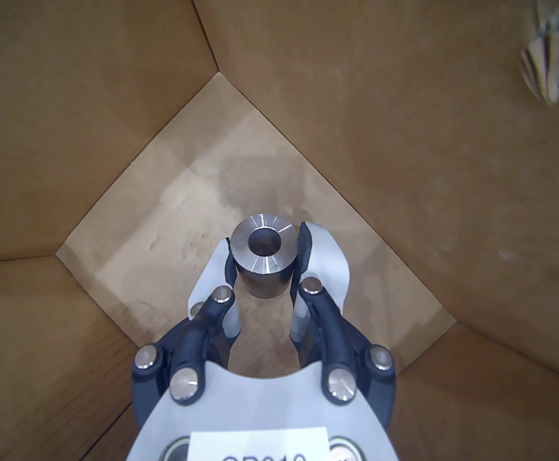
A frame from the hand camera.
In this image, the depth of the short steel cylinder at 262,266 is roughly 10.4 centimetres.
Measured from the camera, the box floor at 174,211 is 17.5 centimetres away.
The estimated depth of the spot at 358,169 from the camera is 11.8 centimetres.
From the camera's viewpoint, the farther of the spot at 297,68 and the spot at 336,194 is the spot at 336,194.
